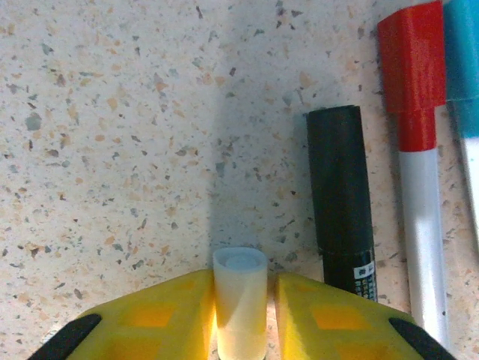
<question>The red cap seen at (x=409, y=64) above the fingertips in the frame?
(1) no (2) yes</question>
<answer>(2) yes</answer>
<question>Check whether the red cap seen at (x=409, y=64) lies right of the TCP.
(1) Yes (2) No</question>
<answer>(1) Yes</answer>
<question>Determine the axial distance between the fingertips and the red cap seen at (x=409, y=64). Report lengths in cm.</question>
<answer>0.8 cm</answer>
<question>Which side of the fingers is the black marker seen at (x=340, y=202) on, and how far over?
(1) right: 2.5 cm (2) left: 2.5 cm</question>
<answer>(1) right: 2.5 cm</answer>
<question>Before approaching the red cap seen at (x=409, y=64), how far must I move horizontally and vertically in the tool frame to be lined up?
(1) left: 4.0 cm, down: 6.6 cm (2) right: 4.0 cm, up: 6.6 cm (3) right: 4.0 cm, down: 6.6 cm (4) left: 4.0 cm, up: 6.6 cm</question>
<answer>(2) right: 4.0 cm, up: 6.6 cm</answer>
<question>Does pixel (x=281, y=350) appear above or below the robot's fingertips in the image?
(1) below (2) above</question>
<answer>(1) below</answer>
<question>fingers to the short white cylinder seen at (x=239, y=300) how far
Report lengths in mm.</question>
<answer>11 mm</answer>
